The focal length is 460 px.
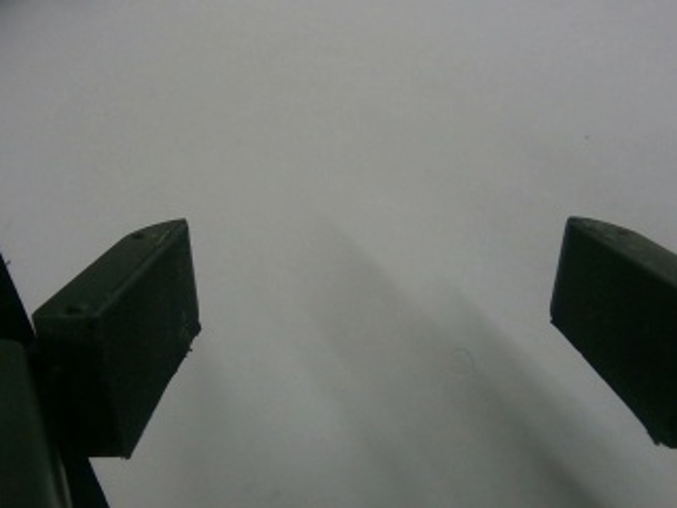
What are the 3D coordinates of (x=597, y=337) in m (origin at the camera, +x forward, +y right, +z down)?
(0.086, 0.049, 0.016)

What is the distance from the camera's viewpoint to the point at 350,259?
15.1cm

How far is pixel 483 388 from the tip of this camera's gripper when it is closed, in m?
0.04

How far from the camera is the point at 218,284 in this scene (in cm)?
15.6

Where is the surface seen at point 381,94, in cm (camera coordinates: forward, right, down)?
(18.6, 1.8, -6.5)

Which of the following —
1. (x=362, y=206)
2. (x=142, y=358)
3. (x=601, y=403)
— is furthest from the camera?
(x=362, y=206)

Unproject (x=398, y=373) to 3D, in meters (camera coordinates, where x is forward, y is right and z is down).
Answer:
(0.129, 0.017, 0.034)

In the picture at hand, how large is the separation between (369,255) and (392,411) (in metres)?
0.05

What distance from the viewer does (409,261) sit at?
146 millimetres

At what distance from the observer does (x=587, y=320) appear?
0.291ft

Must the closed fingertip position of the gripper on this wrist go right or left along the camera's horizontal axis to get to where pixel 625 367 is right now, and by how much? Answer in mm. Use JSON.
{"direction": "right", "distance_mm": 40}

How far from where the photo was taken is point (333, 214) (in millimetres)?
161

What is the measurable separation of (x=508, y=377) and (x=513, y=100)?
10.4 cm

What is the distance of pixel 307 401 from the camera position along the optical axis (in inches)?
5.14

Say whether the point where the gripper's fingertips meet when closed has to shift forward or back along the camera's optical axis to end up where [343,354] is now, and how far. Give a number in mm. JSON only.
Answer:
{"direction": "forward", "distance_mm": 23}

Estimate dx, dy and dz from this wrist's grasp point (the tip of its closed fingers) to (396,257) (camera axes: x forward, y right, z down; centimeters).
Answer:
(3.5, 0.9, -0.5)

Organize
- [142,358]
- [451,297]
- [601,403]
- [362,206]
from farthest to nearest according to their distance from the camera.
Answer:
[362,206], [451,297], [601,403], [142,358]

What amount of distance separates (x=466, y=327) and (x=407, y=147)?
0.07 meters

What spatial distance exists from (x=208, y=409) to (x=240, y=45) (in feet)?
0.56

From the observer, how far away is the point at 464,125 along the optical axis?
168 millimetres

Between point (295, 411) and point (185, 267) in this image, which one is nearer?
point (185, 267)

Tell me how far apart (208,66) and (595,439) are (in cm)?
21.4

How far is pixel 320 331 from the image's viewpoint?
0.14 m

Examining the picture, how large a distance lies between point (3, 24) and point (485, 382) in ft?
1.17

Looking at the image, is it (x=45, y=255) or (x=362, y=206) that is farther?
(x=45, y=255)

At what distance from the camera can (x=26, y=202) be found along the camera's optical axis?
0.20 m

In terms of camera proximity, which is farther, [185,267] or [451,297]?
[451,297]
